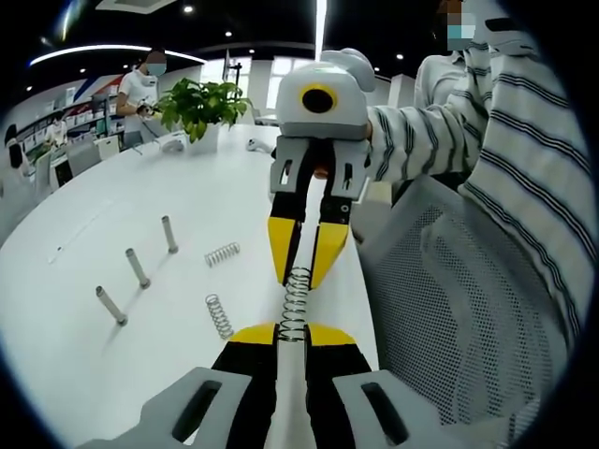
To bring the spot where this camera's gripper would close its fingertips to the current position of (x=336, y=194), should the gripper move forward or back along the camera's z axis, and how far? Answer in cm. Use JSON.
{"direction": "forward", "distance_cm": 2.8}

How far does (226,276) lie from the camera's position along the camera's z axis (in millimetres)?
241

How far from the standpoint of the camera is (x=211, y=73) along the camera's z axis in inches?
153.51

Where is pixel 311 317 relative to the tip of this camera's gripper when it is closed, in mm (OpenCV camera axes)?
(15, 37, 95)

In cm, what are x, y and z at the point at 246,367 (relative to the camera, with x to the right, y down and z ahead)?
(-1.8, 5.1, 6.1)

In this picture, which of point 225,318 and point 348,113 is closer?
point 348,113

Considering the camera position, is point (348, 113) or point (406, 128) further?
point (406, 128)

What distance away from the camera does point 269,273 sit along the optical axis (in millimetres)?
257

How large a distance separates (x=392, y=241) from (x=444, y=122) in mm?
209

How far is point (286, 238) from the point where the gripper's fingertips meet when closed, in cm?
6.1

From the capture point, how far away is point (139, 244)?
0.253 metres

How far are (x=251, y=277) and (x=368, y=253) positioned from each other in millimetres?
191

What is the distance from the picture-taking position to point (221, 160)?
0.643 meters

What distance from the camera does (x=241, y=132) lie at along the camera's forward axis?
1268mm

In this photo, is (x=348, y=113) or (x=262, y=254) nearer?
(x=348, y=113)

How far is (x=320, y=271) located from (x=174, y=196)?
16.16 inches

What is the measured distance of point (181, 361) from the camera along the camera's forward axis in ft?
0.456

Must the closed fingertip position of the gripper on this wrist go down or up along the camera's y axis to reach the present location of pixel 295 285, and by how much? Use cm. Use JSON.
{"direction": "up", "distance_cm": 2.2}

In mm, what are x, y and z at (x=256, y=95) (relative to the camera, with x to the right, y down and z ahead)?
(-1098, -3934, 4621)

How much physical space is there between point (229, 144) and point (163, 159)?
35.1 cm

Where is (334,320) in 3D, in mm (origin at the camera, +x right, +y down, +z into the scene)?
(45, 101, 211)

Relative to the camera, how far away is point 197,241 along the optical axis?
28.5 centimetres

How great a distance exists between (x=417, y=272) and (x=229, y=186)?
0.437m

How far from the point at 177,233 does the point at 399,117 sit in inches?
14.97

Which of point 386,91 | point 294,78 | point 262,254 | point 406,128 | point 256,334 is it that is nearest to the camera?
point 256,334

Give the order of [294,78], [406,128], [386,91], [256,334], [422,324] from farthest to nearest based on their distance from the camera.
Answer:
[386,91]
[406,128]
[422,324]
[294,78]
[256,334]

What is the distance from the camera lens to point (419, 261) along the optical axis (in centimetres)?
22.4
